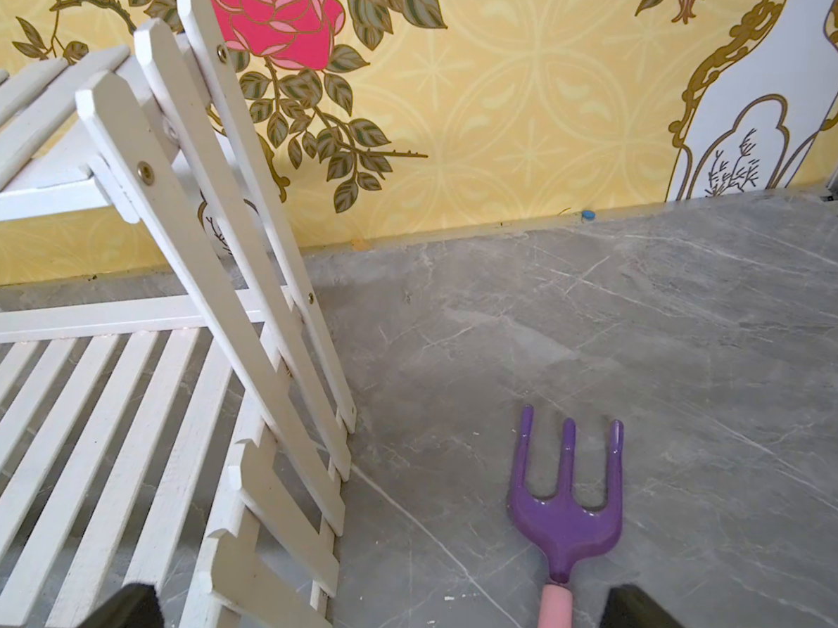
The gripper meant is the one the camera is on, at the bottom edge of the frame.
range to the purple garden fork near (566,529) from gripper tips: 10.2 in
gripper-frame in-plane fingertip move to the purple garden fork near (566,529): right: 4.9 in / down: 6.1 in
